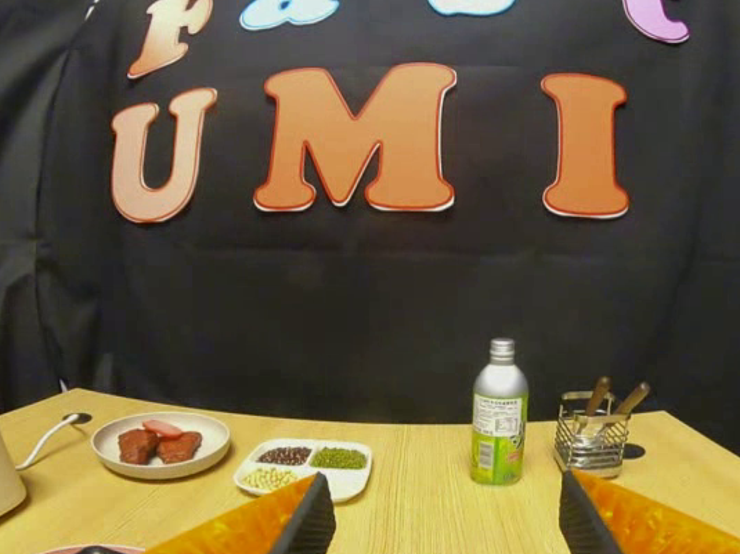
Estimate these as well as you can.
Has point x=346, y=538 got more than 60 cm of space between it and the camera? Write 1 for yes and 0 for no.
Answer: 0
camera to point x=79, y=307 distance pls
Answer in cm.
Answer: 96.5 cm
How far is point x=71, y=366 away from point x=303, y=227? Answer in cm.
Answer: 76.8 cm
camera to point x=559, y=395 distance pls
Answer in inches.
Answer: 28.9 in
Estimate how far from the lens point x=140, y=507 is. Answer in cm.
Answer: 39.4 cm
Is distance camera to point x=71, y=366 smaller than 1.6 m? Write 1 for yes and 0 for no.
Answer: 1
